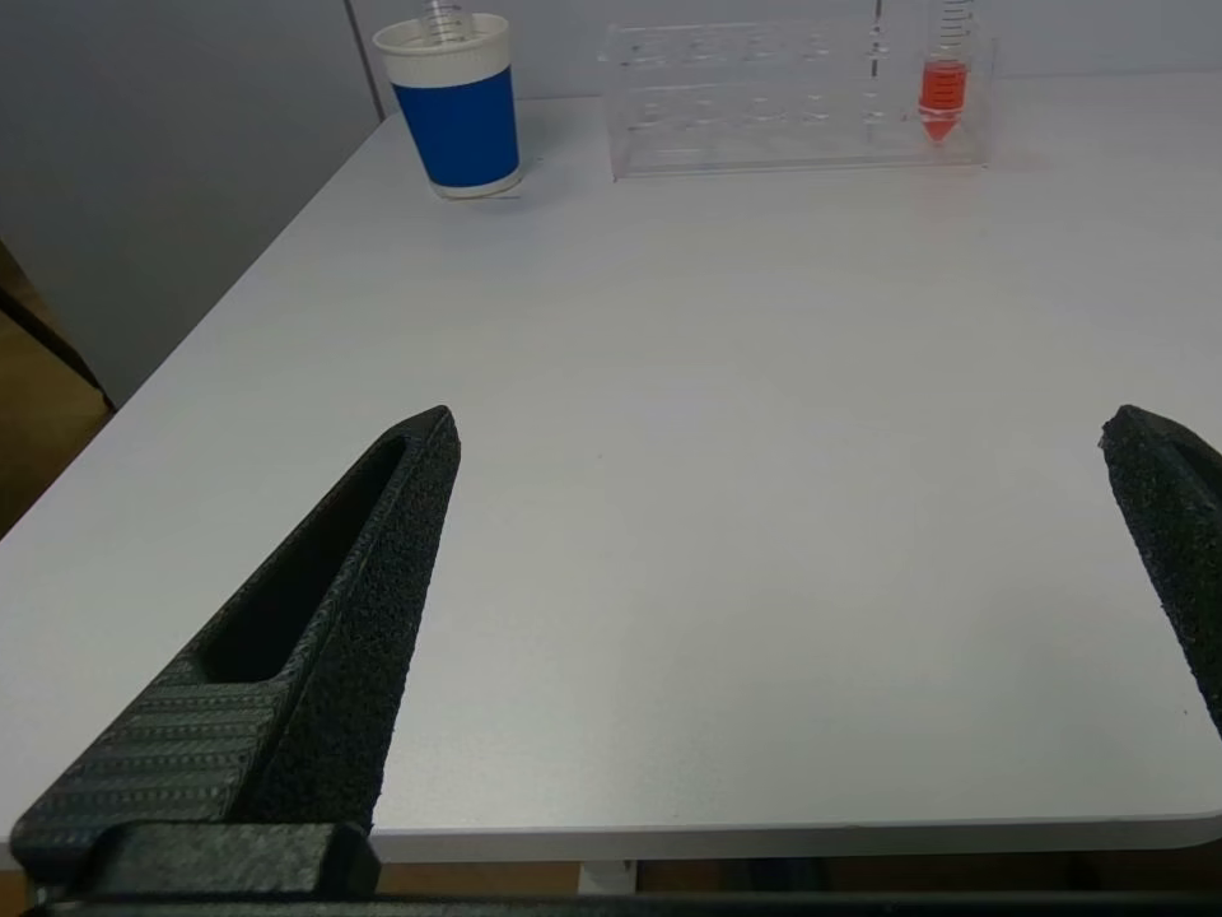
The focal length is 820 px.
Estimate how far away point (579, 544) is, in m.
0.294
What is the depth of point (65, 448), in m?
1.663
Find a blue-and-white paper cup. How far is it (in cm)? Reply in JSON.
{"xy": [452, 78], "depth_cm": 47.6}
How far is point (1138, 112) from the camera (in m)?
0.580
